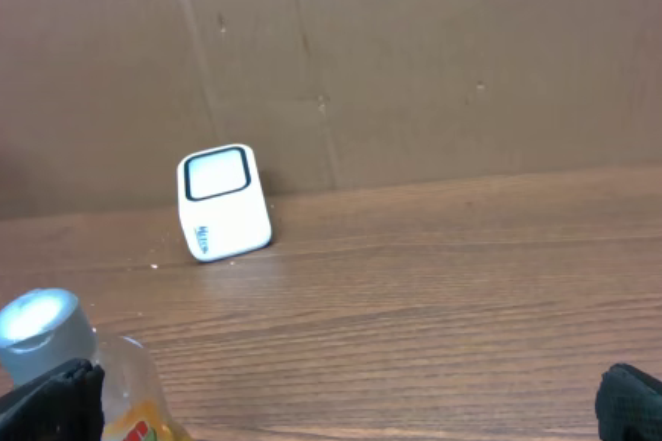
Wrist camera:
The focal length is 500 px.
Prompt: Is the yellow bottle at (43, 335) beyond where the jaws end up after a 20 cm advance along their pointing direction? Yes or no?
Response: No.

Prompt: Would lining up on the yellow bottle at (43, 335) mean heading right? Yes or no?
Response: No.

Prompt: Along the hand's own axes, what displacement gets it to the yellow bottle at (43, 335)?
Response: Left by 11.6 cm, down by 4.5 cm, forward by 6.9 cm.

